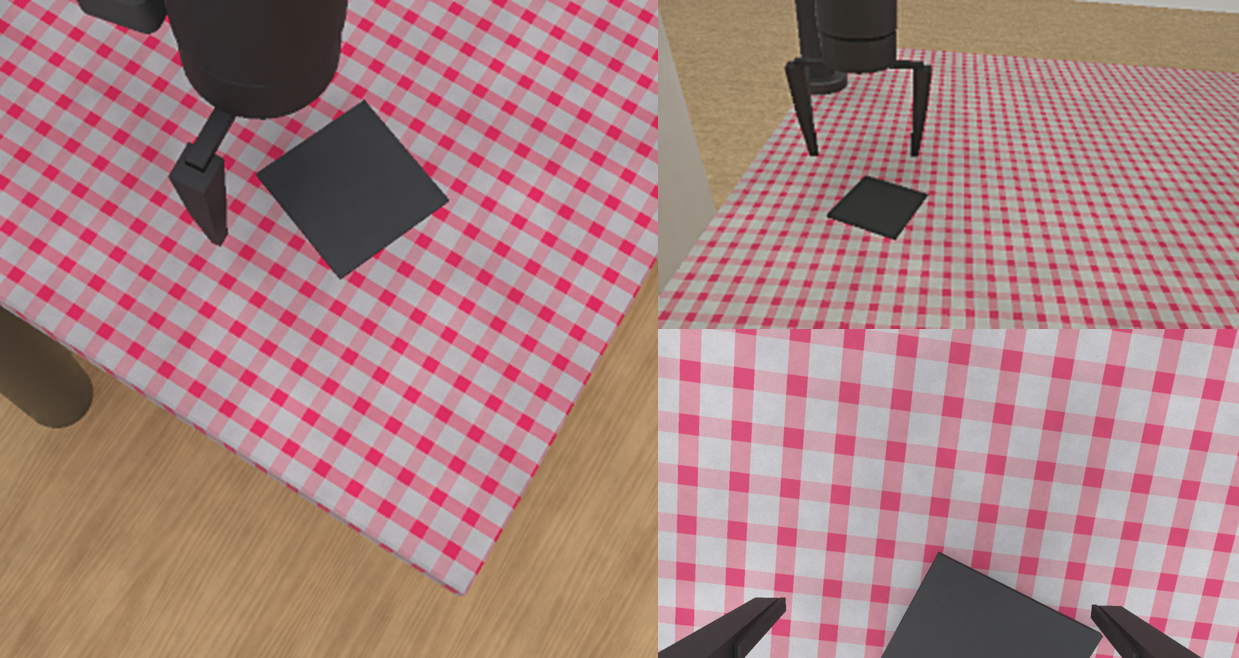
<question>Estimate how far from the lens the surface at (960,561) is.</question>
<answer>16.3 cm</answer>
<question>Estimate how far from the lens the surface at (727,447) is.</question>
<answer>15.3 cm</answer>
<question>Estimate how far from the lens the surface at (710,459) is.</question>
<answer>15.4 cm</answer>
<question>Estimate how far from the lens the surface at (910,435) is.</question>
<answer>15.4 cm</answer>
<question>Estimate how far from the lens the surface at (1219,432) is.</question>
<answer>15.6 cm</answer>
